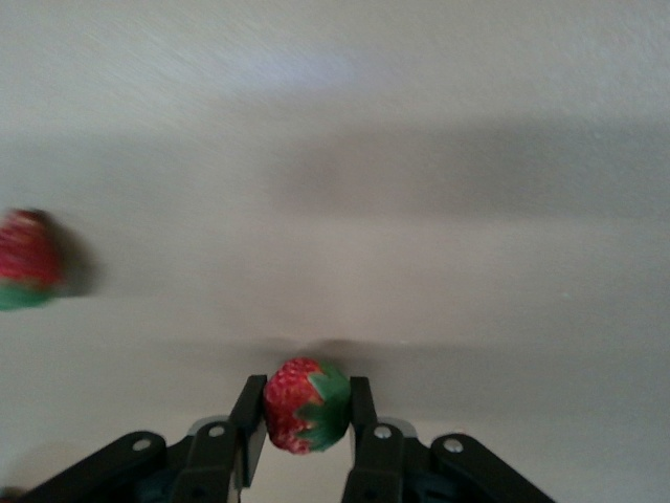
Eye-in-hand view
distance from camera to pixel column 496, row 261 - 145 mm
pixel column 549, row 287 / pixel column 496, row 261 distance - 22 mm
real distance pixel column 403, row 363 to pixel column 119, row 298 - 119 mm
viewer distance to pixel column 549, row 287 - 146 mm
pixel column 403, row 363 camera depth - 162 mm
distance between pixel column 391, row 156 and pixel column 21, row 115 - 135 mm
pixel column 109, row 324 depth - 171 mm
